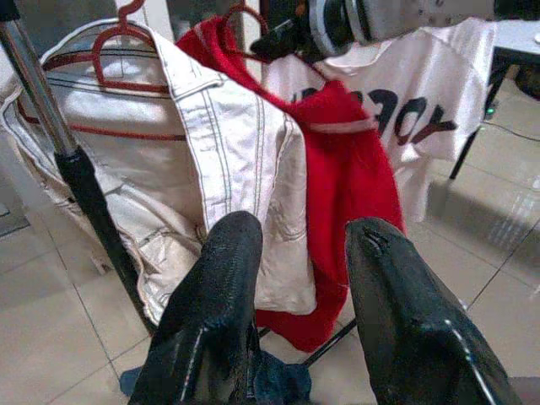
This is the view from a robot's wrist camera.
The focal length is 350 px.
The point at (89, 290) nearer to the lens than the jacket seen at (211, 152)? nope
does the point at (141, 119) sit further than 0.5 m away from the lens nope
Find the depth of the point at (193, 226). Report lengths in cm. 47.1
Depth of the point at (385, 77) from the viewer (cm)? 57.7
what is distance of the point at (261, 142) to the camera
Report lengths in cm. 33.7
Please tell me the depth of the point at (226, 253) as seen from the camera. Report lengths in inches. 3.0
